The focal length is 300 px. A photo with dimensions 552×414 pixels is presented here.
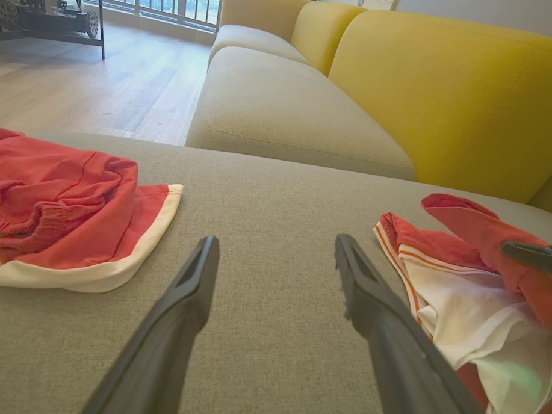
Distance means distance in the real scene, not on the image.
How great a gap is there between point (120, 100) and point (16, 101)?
43.0cm

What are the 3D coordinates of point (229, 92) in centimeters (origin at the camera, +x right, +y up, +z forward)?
(-12.4, 30.5, 79.5)

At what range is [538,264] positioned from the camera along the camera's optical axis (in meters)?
0.20

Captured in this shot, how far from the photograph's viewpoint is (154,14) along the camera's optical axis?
129.33 inches

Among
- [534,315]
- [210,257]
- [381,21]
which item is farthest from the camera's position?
[381,21]

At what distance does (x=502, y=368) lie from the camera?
0.664 feet

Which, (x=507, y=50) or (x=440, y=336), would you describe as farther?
(x=507, y=50)

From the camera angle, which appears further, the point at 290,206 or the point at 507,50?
the point at 507,50

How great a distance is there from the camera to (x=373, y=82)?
112.3 centimetres

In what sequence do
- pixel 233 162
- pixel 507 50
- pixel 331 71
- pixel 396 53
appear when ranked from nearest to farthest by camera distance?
pixel 233 162
pixel 507 50
pixel 396 53
pixel 331 71

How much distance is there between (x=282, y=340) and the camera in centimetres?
21.4

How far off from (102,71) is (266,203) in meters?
1.96

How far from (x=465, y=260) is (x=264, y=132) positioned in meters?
0.48

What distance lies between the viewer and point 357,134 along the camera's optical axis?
0.76 metres

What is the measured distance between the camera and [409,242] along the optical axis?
0.30 meters

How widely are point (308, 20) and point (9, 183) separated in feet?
7.63

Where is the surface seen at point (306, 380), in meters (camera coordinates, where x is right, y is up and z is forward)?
(0.021, -0.119, 0.196)

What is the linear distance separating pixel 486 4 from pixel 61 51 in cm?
238.7

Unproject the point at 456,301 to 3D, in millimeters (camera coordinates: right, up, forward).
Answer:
(157, -82, 249)

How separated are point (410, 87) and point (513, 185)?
40.2 cm

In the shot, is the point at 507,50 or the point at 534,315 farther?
the point at 507,50

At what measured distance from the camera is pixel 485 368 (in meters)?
0.20

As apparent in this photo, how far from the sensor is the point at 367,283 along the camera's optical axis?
0.266 feet
